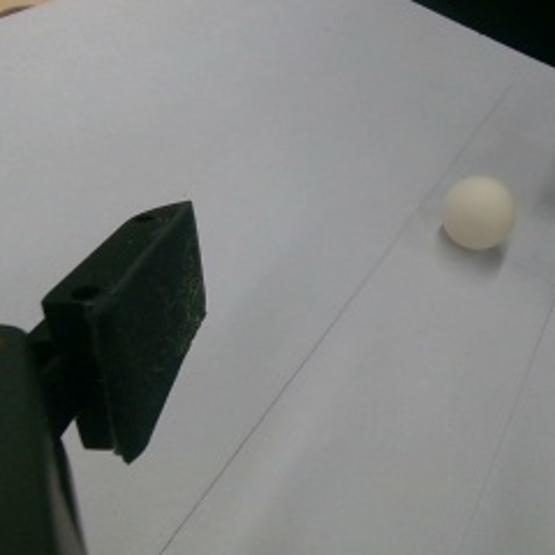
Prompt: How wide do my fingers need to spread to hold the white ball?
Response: Best guess: 0.036 m.

